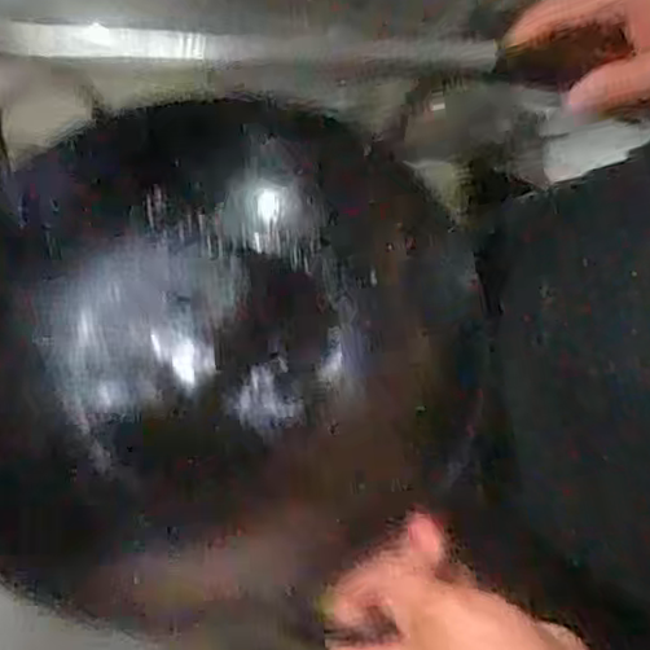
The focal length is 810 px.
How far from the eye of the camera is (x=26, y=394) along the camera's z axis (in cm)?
57.2

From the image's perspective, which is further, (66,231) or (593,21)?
(66,231)

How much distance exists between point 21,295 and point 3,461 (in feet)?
0.419

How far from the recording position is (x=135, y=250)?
0.628 metres

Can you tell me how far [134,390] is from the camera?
595 mm

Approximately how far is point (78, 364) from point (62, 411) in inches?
1.48

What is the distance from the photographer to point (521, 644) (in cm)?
39.1

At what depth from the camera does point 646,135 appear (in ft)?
1.603

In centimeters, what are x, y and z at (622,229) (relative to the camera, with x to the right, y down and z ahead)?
(17.7, -6.1, 52.0)

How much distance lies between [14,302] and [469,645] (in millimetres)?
388

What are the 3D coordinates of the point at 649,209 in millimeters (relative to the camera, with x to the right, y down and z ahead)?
(190, -72, 511)

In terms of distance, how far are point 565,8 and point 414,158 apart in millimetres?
126

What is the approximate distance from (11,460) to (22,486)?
20 millimetres

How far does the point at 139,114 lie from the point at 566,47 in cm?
32.6

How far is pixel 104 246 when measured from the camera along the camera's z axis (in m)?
0.624

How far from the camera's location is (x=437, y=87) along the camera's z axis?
491mm

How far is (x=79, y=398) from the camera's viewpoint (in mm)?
583

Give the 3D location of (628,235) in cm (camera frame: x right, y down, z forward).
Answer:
(18.0, -5.7, 52.0)

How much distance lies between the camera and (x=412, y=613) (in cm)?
41.8

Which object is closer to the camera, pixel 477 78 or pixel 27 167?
pixel 477 78

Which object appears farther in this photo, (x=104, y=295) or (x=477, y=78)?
(x=104, y=295)
